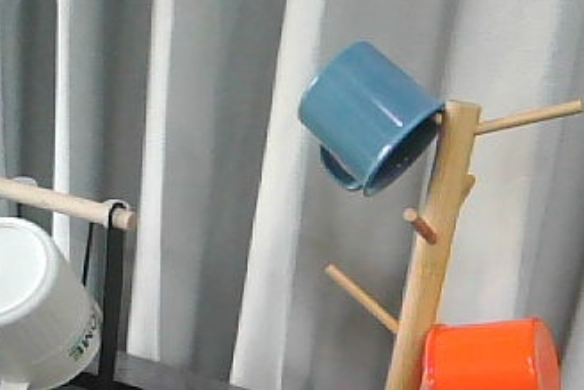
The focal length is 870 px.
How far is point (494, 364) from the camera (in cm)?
53.9
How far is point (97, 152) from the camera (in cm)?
75.2
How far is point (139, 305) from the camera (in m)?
0.775
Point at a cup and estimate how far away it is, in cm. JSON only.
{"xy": [371, 120], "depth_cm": 51.7}
